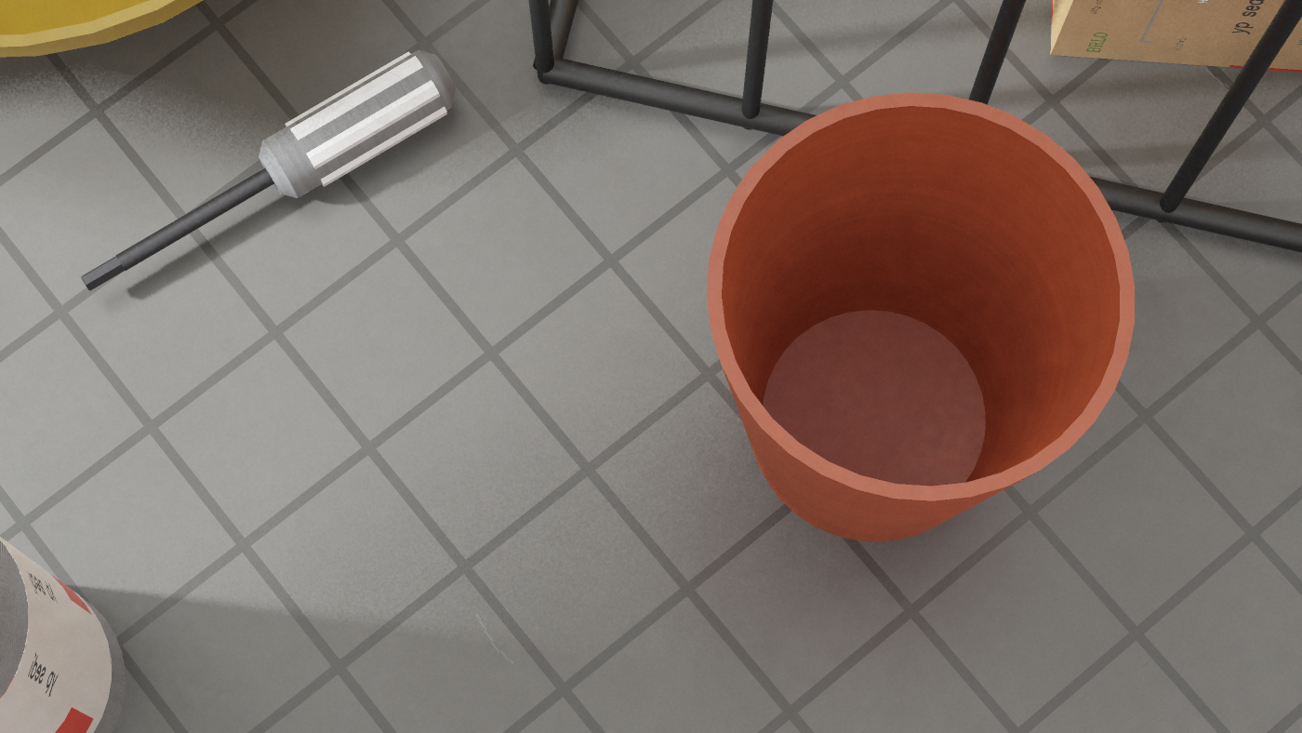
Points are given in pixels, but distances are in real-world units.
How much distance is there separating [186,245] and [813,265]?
0.16 m

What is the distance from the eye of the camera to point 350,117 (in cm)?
56.1

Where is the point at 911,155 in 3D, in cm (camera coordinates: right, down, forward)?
(5.6, -4.5, 48.8)

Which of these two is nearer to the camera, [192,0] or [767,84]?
[192,0]

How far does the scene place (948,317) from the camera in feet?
1.81

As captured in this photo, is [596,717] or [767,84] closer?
[596,717]

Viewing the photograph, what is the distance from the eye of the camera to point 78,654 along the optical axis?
495 millimetres

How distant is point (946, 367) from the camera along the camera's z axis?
55.7cm

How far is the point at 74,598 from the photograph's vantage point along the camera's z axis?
51.2 centimetres

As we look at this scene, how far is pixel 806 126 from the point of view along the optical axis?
468mm

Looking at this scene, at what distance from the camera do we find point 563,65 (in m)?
0.57

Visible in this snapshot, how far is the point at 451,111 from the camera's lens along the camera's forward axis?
1.903ft

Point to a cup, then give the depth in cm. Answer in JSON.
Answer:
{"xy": [915, 310], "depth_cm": 55.6}

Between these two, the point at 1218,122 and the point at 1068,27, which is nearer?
the point at 1218,122

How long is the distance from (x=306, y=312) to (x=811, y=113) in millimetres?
137

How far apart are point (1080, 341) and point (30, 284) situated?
260 mm

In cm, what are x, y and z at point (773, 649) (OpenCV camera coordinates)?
(2.9, 6.7, 54.2)

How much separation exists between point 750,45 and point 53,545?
0.21 meters
